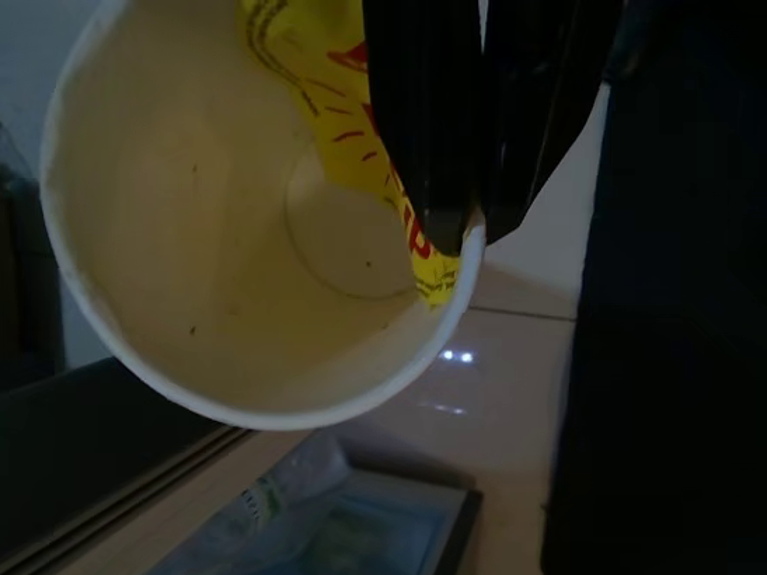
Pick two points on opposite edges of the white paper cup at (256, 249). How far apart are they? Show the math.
Physical size ≈ 7.9 cm
Opposite edges: (61, 76), (407, 383)
Size in the image = √((407 − 61)² + (383 − 76)²) = 463 px
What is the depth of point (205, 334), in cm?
13.2
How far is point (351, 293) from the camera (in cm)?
17.3
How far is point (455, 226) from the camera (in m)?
0.085
